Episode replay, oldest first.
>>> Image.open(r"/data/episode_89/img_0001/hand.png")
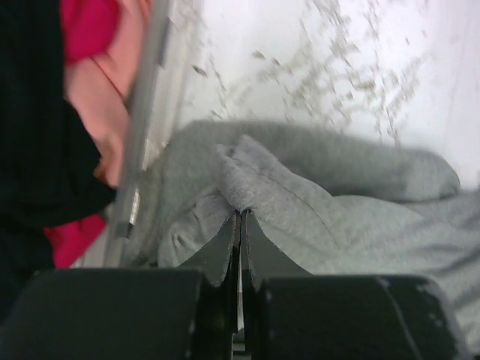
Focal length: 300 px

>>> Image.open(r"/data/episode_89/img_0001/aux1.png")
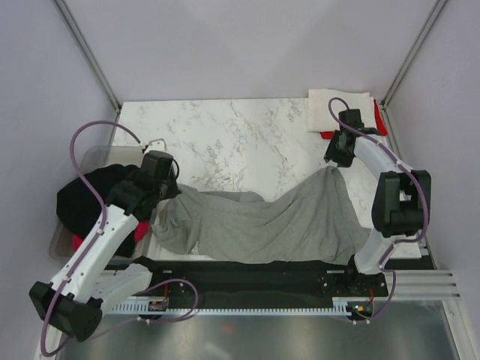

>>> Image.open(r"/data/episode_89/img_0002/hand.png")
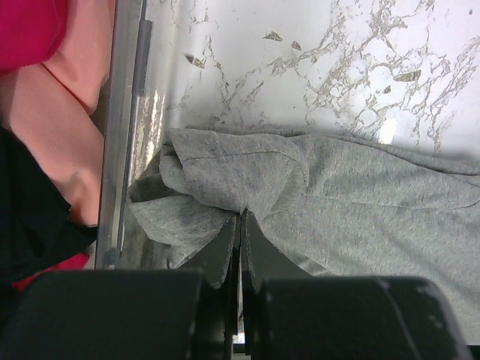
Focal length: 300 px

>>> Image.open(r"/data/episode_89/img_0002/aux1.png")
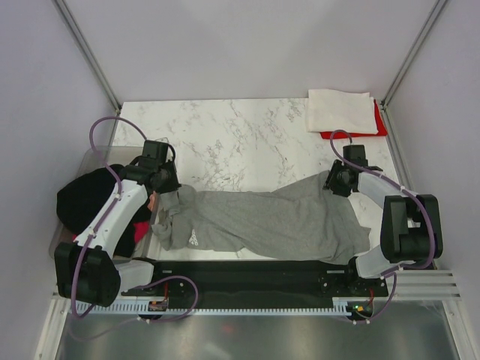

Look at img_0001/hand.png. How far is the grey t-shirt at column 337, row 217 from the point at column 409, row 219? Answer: Approx. 3.1 inches
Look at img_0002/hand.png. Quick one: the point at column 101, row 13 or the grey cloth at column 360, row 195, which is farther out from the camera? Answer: The grey cloth at column 360, row 195
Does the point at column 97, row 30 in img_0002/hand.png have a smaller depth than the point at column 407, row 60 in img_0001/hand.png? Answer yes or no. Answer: Yes
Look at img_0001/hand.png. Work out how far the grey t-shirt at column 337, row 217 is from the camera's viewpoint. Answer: Approx. 10.9 inches
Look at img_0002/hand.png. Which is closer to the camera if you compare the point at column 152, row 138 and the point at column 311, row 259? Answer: The point at column 152, row 138
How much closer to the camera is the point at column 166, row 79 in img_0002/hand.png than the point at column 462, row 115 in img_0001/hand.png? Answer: 4.8 inches
